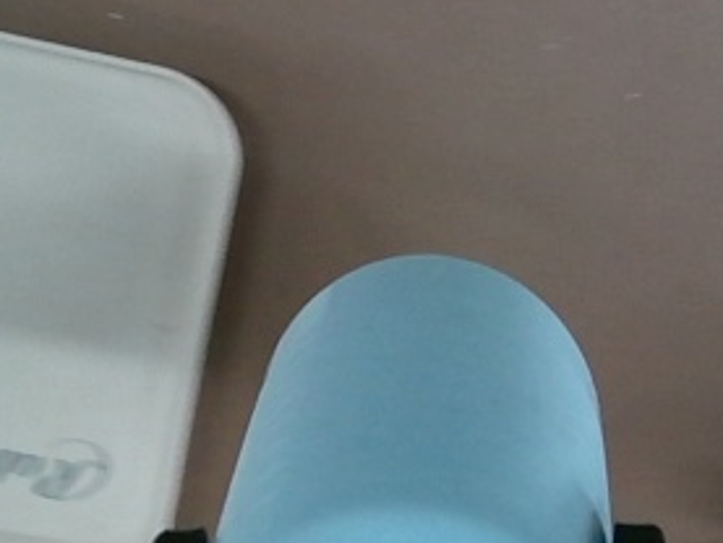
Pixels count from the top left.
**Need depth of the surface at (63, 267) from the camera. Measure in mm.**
It's roughly 407 mm from the lens.

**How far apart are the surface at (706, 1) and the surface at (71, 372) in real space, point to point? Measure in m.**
About 0.290 m.

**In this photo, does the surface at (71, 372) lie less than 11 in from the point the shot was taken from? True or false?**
False.

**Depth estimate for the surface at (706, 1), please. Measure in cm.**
The camera is 37.6 cm from the surface at (706, 1).

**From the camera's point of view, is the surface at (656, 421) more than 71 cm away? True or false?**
False.

